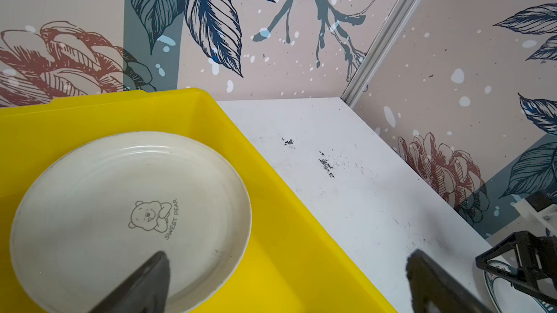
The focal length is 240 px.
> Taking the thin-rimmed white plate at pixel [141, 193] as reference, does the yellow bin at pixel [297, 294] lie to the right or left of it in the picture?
Right.
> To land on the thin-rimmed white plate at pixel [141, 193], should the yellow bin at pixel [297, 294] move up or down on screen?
Up.
